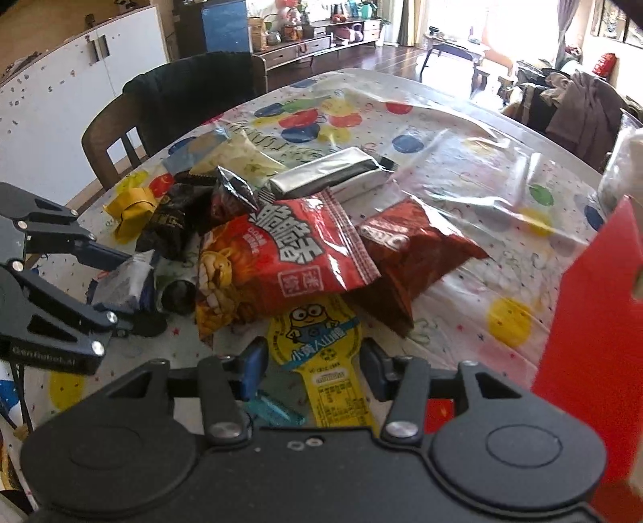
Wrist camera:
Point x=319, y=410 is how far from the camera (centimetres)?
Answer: 15.1
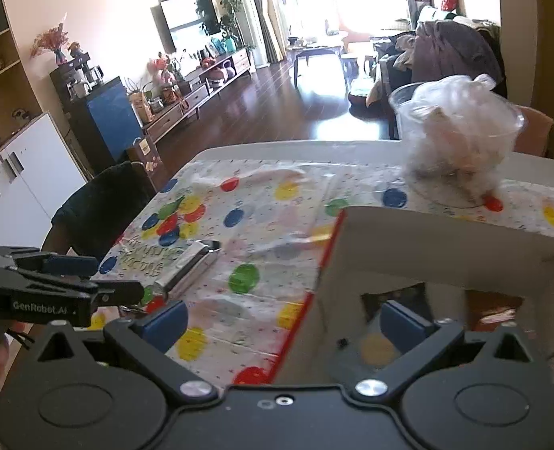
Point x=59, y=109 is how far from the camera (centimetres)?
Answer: 180.7
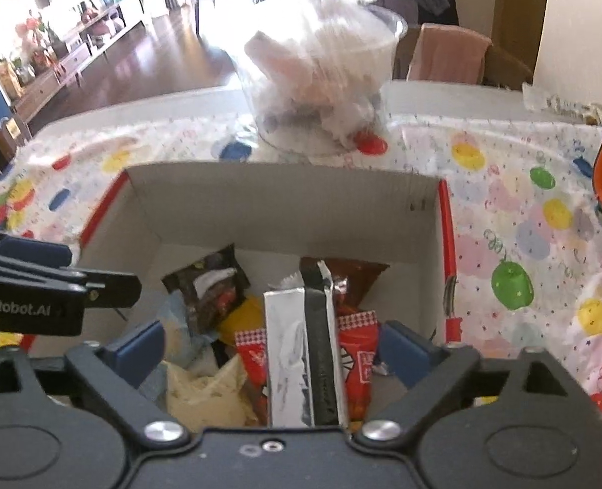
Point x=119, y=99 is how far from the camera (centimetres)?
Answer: 240.9
